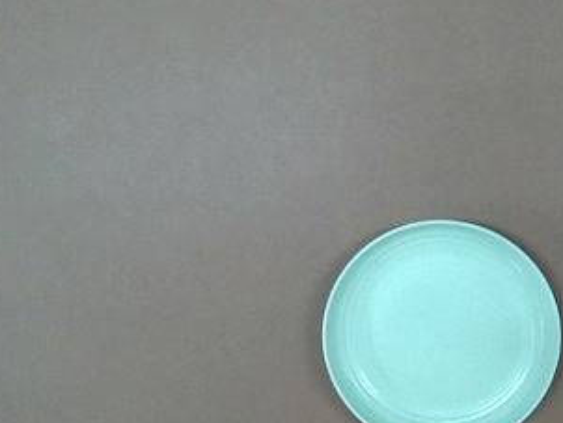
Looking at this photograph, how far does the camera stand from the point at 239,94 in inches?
25.12

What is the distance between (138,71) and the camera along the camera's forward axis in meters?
0.655

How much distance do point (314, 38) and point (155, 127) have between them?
0.156 meters

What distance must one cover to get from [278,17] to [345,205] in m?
0.166

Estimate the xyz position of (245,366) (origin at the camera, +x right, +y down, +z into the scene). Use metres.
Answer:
(-0.031, 0.139, 0.652)

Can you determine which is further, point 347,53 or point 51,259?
point 51,259

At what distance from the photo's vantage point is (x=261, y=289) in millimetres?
645

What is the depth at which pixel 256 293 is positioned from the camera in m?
0.646

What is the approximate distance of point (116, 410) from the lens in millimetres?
681

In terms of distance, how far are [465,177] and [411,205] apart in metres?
0.052

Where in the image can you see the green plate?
[442, 336]

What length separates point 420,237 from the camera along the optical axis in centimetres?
60.0

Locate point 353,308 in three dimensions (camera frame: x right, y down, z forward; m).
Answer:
(0.062, 0.084, 0.621)

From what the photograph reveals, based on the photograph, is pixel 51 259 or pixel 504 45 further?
pixel 51 259

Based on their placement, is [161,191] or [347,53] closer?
[347,53]

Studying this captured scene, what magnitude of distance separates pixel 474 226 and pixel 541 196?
0.067m

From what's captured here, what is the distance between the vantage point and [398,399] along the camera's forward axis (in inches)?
24.35

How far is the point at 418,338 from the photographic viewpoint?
0.612 metres
